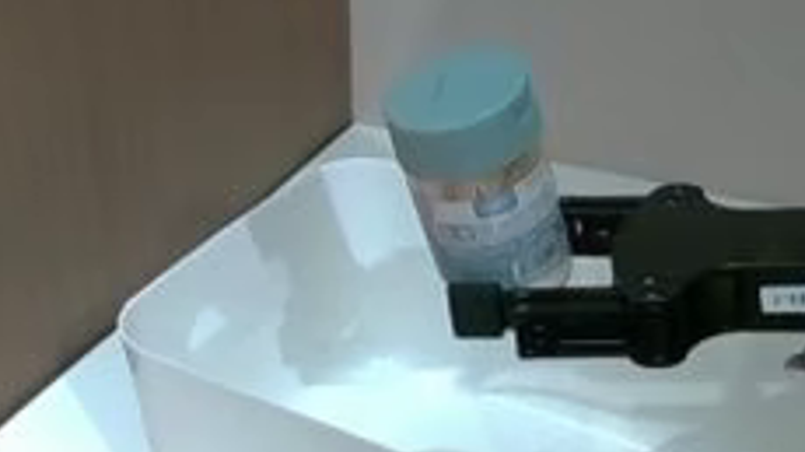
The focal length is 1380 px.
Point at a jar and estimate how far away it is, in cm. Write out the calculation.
Position in the image: (467, 124)
Opposite edges: (450, 55), (499, 281)
Span in pixels = √((499 - 450)² + (281 - 55)²) = 231 px
True span ≈ 7.7 cm
Depth = focal length × true span / span in pixels = 1380 × 7.7 / 231 = 46.0 cm
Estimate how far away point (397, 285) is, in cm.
71.8
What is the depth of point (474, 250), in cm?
45.9
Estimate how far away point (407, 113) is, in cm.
44.6
